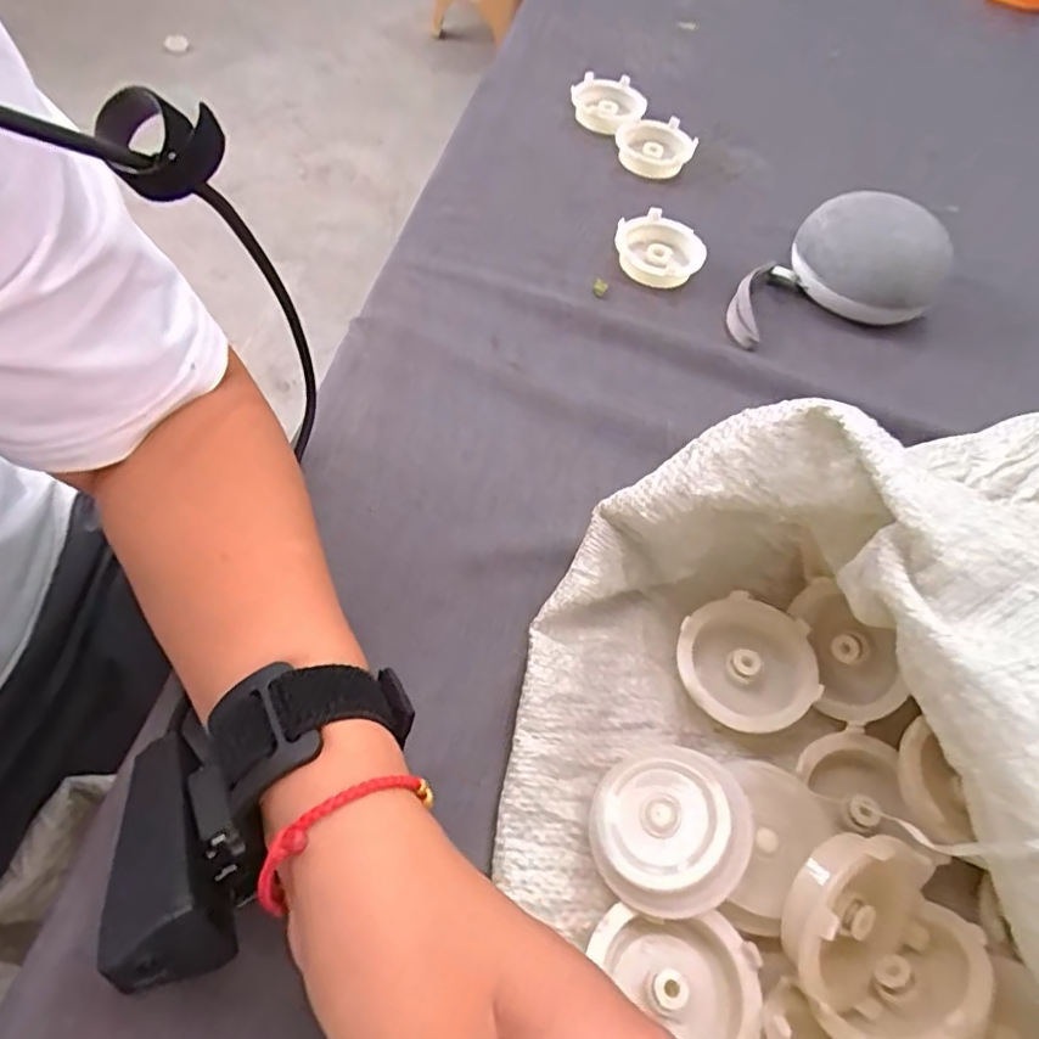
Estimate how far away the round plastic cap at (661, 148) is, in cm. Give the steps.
Edges: (615, 142), (698, 142)
Actual span ≈ 6.2 cm
Apparent span = 698 − 615 = 83 px
Focal length ≈ 690 px
Distance from the camera = focal length × actual span ÷ apparent span = 690 × 6.2 ÷ 83 = 51.5 cm
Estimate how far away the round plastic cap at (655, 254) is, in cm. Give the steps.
Edges: (615, 248), (706, 248)
Actual span ≈ 5.9 cm
Apparent span = 706 − 615 = 91 px
Distance from the camera = focal length × actual span ÷ apparent span = 690 × 5.9 ÷ 91 = 44.7 cm
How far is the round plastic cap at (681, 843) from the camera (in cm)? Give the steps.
Edges: (671, 746), (671, 920)
Actual span ≈ 6.2 cm
Apparent span = 920 − 746 = 174 px
Distance from the camera = focal length × actual span ÷ apparent span = 690 × 6.2 ÷ 174 = 24.6 cm
